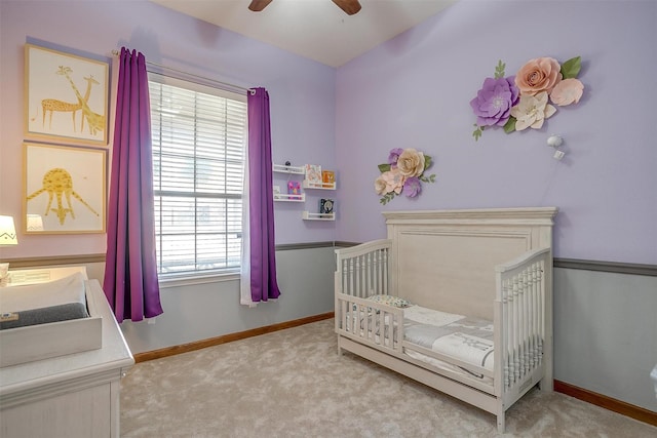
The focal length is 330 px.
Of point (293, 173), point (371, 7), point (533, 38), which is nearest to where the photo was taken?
point (533, 38)

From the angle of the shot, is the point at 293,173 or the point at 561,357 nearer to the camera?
the point at 561,357

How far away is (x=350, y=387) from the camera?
6.70 feet

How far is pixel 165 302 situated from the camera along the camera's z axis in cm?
255

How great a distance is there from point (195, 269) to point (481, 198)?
7.43 feet

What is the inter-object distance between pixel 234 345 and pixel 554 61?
9.79 feet

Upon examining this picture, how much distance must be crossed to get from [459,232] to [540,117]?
0.89 metres

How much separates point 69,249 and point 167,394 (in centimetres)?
113

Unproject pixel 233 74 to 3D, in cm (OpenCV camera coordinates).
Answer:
(-81, -124, 287)

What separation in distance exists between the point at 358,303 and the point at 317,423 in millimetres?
798

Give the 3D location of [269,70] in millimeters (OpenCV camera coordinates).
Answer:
(-546, -1376, 3090)

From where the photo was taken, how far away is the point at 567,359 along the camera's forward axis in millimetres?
1972

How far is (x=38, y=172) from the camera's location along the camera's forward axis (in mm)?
2057

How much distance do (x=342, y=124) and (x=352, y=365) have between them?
2.34 m

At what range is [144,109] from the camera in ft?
7.59

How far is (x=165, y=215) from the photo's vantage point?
255 cm

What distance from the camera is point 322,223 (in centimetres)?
348

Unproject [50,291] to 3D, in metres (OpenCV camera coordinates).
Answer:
(-0.84, 0.22, 1.01)

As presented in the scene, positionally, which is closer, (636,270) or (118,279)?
(636,270)

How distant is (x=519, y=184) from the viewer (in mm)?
2164

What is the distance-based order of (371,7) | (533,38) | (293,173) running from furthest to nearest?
(293,173) > (371,7) > (533,38)

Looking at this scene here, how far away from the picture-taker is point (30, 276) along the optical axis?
1744 mm

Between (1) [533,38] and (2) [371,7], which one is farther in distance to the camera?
(2) [371,7]
